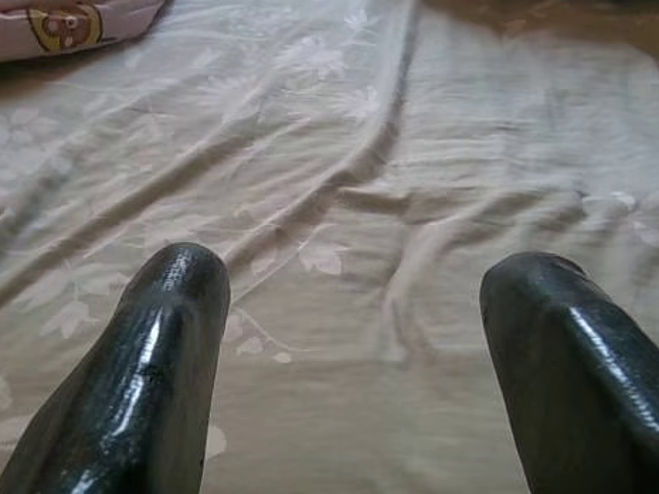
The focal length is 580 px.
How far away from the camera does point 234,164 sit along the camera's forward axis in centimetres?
48.4

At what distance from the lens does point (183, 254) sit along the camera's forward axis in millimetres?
96

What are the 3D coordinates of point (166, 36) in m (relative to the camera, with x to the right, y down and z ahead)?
(-0.191, -0.247, 0.657)

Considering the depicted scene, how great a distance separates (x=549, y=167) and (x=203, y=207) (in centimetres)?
28.6

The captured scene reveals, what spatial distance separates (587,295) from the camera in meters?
0.080

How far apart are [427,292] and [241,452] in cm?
16.1

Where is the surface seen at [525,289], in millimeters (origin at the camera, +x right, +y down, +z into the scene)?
(30, 7, 88)

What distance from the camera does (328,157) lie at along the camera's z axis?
1.604 feet

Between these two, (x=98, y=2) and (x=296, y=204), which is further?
(x=98, y=2)

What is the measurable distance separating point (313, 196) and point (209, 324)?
0.368m

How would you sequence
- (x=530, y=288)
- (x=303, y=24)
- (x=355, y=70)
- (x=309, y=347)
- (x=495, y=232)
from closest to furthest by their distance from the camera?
(x=530, y=288) < (x=309, y=347) < (x=495, y=232) < (x=355, y=70) < (x=303, y=24)

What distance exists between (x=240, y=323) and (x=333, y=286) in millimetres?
69

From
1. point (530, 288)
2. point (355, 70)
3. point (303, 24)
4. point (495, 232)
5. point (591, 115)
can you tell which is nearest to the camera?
point (530, 288)

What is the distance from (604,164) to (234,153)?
314mm

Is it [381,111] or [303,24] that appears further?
[303,24]

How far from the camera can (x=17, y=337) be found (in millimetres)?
359

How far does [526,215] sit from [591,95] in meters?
0.207

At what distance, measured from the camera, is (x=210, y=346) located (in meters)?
0.091

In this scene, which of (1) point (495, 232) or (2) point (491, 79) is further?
(2) point (491, 79)

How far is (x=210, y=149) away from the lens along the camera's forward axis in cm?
49.8

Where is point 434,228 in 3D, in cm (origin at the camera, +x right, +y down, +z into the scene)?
(7.8, -1.4, 42.9)

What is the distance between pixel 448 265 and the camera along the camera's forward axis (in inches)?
15.91

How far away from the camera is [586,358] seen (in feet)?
0.228
